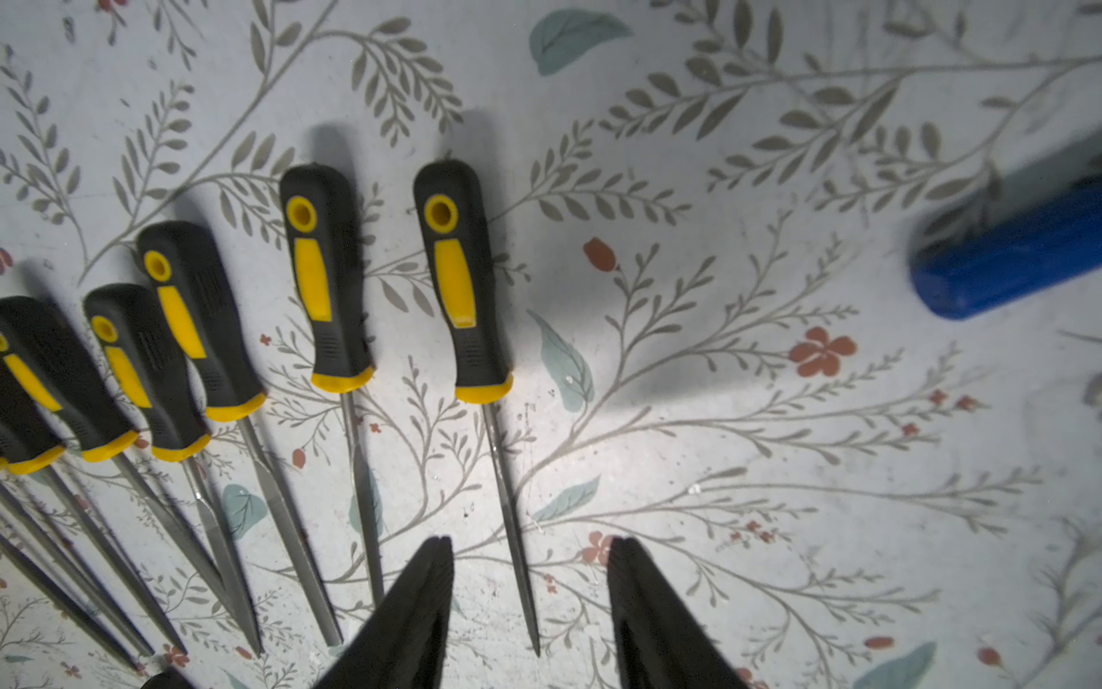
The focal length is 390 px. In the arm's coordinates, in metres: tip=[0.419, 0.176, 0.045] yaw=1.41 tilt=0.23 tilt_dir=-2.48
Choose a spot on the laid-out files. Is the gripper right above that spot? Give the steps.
Laid-out files: at (459, 286)
Going straight down, the gripper lands at: (556, 463)
Gap right in the picture ≈ -0.025 m
Gap up in the picture ≈ 0.058 m
Picture right, in the arm's axes = (cos(yaw), sin(yaw)) = (cos(1.41), sin(1.41)) = (0.160, 0.987)
Picture up, in the arm's axes = (-sin(yaw), cos(yaw)) = (-0.987, 0.160)
Move = gap right × picture right + gap up × picture up = -0.025 × (0.160, 0.987) + 0.058 × (-0.987, 0.160) = (-0.061, -0.015) m
New position = tip + move = (0.419, 0.176) + (-0.061, -0.015) = (0.358, 0.161) m
Length of the move = √((-0.061)² + (-0.015)²) = 0.063 m
Lined up (within 0.02 m)? 0.063 ≥ 0.02, so no
